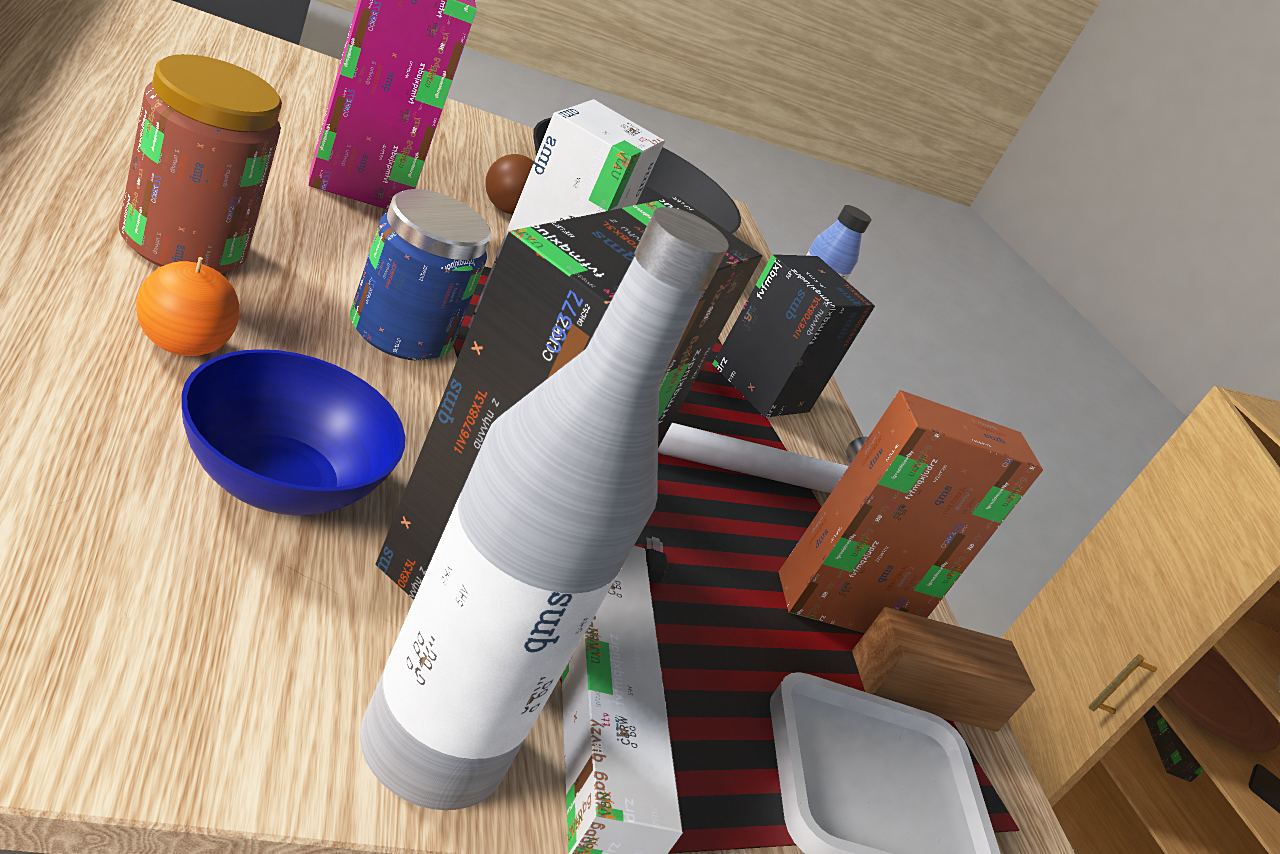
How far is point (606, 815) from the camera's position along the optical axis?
0.520m

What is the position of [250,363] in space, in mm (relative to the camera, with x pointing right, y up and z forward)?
(-233, 38, 670)

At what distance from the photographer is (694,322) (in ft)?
2.007

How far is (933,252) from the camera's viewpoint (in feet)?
13.099

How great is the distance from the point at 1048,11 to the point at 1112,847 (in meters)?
3.382

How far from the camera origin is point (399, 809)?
52.2 centimetres

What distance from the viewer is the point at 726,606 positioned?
741 millimetres

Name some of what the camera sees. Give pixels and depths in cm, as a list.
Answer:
- jar [200,162]: 73.3 cm
- box [619,728]: 56.6 cm

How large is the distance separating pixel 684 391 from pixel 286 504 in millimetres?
237

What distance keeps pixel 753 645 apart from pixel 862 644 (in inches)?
3.20

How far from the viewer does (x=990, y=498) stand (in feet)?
2.350

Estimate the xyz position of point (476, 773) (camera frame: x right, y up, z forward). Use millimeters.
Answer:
(-76, -161, 520)

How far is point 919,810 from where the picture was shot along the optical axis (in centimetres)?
65.9

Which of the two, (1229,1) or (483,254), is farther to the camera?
(1229,1)

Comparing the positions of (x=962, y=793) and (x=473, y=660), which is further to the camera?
(x=962, y=793)

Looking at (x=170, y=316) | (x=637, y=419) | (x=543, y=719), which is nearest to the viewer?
(x=637, y=419)

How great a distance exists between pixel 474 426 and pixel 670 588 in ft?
0.724

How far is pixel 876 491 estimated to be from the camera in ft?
2.316
